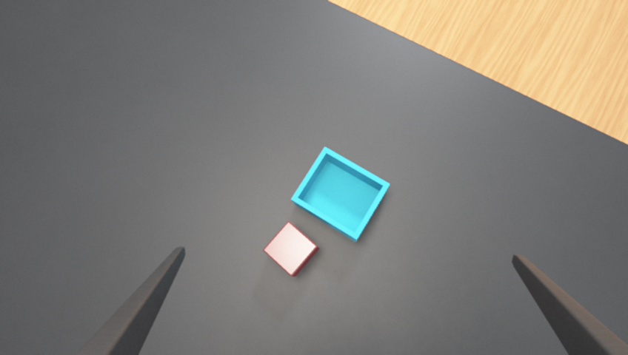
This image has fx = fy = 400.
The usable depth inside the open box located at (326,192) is 2.9 cm.
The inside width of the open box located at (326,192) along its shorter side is 5.1 cm.
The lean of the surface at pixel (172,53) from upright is 90°.
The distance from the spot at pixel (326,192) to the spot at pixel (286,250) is 7.6 cm.
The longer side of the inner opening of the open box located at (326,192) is 6.2 cm.
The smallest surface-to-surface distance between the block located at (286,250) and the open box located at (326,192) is 1.8 cm.
